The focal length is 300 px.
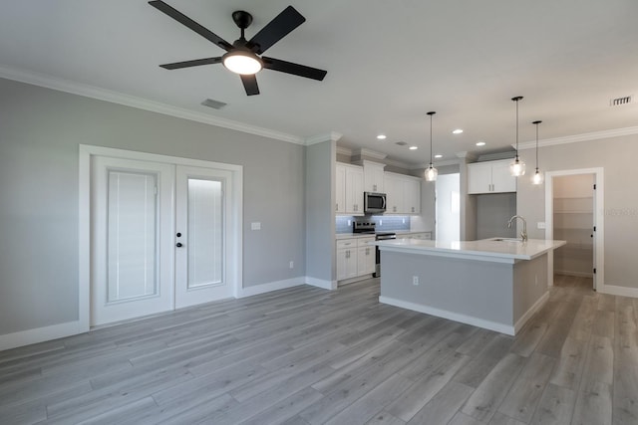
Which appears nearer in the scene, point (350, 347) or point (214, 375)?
point (214, 375)

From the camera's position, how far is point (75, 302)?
3391 mm

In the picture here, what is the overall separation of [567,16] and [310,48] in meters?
1.92

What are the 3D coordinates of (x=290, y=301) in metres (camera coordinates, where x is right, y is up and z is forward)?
(-0.44, -1.37, 4.62)

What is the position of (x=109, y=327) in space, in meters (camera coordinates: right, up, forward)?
(-2.51, -1.38, 3.58)

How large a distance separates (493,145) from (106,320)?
7053 millimetres

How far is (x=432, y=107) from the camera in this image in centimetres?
398

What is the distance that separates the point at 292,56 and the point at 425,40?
116 centimetres

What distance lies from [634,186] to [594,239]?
3.30 feet

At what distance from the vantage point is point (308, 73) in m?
2.32

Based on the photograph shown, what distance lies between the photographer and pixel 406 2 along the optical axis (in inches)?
80.3

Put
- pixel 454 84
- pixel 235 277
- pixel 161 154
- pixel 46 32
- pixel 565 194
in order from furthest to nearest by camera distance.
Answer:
pixel 565 194, pixel 235 277, pixel 161 154, pixel 454 84, pixel 46 32

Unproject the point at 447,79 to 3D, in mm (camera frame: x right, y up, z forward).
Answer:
(1348, 1405, 3145)

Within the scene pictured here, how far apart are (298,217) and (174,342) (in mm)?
3027

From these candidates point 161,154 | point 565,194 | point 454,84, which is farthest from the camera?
point 565,194

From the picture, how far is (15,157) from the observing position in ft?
10.0

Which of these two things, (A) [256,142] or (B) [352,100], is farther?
(A) [256,142]

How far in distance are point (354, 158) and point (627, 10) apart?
4732 mm

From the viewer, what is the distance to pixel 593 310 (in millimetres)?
4211

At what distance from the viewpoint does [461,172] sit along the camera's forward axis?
6.77m

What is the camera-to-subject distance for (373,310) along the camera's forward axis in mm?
4234

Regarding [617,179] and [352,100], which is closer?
[352,100]

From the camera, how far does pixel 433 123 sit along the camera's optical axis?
4660 mm
